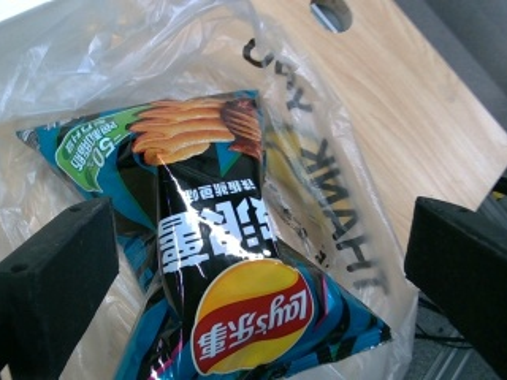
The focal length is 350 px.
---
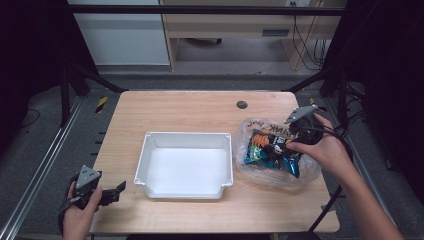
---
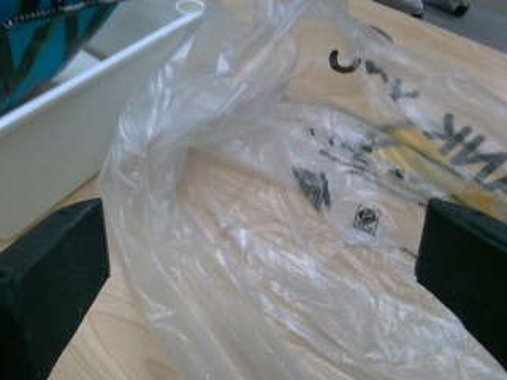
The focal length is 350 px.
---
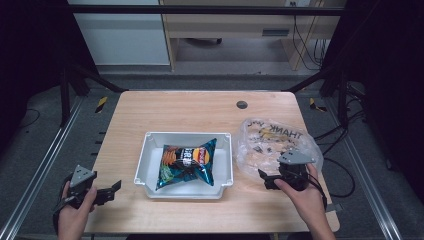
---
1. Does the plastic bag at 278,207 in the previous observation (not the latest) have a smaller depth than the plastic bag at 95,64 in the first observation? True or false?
False
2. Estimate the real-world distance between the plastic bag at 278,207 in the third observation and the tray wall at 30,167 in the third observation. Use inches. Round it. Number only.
6
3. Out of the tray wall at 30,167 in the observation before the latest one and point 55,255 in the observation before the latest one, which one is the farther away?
tray wall at 30,167 in the observation before the latest one
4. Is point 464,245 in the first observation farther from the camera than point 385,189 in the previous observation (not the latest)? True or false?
False
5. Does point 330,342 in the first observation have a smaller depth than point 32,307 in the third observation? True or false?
False
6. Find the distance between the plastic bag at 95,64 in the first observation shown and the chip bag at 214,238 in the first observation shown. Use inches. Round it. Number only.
5
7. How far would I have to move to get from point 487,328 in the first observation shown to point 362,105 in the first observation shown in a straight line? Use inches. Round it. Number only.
12
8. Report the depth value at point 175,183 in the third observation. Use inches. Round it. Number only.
8
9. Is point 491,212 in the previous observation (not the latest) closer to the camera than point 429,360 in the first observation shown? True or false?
True
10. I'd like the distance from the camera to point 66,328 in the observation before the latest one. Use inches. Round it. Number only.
3
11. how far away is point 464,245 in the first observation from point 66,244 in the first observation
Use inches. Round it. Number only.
3
